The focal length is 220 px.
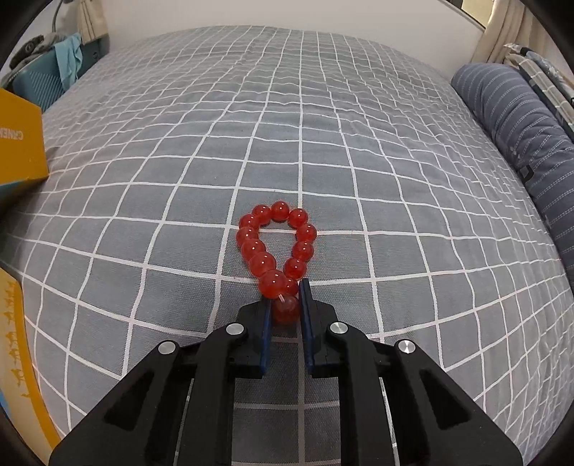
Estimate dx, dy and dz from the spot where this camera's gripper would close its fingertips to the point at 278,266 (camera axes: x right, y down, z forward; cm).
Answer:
(-0.4, -1.6, 0.3)

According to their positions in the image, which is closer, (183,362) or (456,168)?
(183,362)

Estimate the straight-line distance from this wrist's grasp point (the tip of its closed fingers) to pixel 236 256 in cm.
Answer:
3.7

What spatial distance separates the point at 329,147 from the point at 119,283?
0.221 metres

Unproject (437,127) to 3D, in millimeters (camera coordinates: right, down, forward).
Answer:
(303, -216, 323)

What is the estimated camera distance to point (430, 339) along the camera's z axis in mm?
111

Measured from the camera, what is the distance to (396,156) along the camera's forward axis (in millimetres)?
228

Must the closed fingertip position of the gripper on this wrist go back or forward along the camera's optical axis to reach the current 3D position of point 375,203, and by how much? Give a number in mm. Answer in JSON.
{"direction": "forward", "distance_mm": 44}

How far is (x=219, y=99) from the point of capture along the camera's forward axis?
0.265 metres

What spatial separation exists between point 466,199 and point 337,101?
0.239 meters

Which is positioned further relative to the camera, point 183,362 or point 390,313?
point 390,313

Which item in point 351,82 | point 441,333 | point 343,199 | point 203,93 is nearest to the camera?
point 441,333

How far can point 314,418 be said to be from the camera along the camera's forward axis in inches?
3.27

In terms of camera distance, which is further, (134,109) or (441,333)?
(134,109)

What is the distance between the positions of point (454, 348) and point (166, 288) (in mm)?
197

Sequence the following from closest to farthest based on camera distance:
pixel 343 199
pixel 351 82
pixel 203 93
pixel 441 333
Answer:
pixel 441 333, pixel 343 199, pixel 203 93, pixel 351 82

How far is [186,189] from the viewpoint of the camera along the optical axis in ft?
0.523

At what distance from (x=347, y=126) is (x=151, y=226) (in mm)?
247

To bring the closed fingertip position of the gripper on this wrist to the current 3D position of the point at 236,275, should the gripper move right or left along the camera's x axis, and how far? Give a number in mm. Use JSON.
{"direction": "left", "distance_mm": 29}

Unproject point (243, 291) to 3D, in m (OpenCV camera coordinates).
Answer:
(-0.024, 0.032, 0.122)

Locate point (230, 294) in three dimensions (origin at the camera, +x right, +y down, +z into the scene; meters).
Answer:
(-0.031, 0.034, 0.120)

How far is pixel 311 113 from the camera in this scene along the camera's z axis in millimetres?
259

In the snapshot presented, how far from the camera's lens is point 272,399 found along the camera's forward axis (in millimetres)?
89

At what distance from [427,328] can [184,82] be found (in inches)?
19.20

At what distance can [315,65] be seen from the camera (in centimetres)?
40.0

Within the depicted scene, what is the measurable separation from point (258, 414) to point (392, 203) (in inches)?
7.35

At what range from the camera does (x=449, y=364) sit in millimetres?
100
